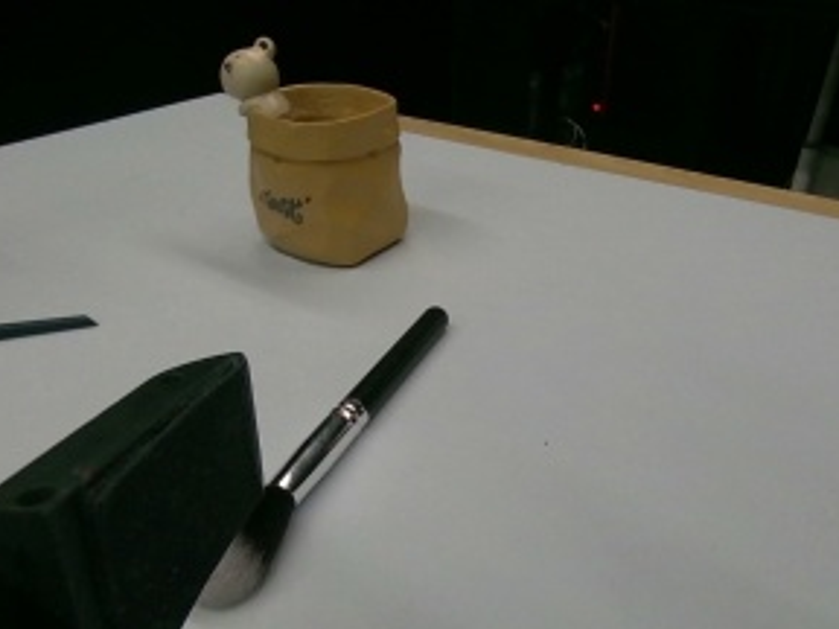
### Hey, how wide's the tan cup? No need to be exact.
75 mm

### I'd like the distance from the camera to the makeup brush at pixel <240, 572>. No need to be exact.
169 mm

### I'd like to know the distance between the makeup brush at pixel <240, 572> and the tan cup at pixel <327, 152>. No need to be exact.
203 mm

